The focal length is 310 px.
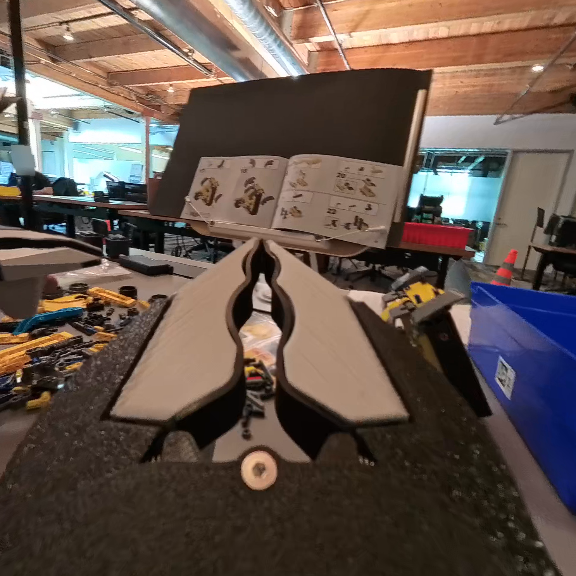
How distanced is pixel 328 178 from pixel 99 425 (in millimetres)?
464

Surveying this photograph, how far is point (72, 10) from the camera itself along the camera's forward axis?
367.7 centimetres

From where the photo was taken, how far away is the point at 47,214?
3.42 m

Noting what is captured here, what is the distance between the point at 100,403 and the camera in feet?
0.21

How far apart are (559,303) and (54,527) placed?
1.821 feet

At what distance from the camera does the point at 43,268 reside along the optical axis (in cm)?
22.3

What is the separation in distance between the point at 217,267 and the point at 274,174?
17.29 inches

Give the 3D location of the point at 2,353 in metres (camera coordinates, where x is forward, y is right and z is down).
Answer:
(0.309, -0.300, 0.067)

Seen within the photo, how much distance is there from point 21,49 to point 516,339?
6.703 feet

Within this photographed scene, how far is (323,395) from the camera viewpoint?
71mm

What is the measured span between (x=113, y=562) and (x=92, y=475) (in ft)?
0.05

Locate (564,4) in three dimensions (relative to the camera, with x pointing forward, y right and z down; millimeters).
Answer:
(3225, 2777, -2890)

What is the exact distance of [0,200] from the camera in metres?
3.39

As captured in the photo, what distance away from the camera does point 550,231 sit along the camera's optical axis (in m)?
4.75

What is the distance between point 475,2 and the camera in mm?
3402

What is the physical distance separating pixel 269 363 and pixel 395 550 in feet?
1.10

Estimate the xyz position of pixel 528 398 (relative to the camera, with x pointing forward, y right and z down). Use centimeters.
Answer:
(29.6, 20.8, 9.4)

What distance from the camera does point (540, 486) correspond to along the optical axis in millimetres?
253
